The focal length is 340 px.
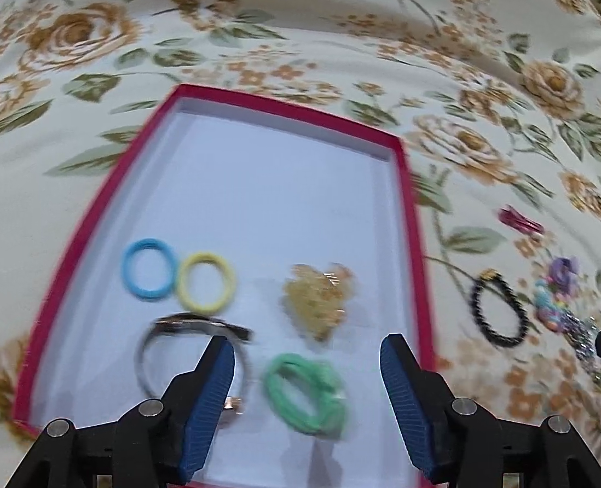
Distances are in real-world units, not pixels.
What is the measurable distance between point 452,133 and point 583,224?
230mm

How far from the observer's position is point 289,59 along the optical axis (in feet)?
1.280

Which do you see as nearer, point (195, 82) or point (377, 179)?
point (377, 179)

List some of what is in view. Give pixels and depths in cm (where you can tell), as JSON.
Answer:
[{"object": "green hair tie", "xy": [305, 394]}, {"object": "yellow ring", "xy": [207, 280]}, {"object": "blue ring", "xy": [149, 271]}, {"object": "red-rimmed box", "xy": [406, 189], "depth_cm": 26.2}, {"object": "watch", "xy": [171, 336], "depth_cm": 17.1}]

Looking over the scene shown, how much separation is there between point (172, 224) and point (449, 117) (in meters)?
0.369

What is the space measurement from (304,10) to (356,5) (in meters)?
0.081

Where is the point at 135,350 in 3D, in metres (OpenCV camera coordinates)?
(-0.089, 0.057, 0.160)

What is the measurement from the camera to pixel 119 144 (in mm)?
245

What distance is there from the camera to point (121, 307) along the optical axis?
172mm

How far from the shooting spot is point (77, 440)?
6.1 cm

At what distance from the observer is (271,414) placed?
15.9 cm

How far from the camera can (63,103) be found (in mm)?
286

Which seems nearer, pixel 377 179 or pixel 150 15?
pixel 377 179

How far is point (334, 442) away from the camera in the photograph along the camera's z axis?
0.157 m

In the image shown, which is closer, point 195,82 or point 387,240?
point 387,240

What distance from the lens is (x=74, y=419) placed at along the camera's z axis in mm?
130

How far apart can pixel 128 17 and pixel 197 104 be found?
0.253 meters

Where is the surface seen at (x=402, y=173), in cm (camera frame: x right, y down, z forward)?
(8.6, -6.1, 27.6)
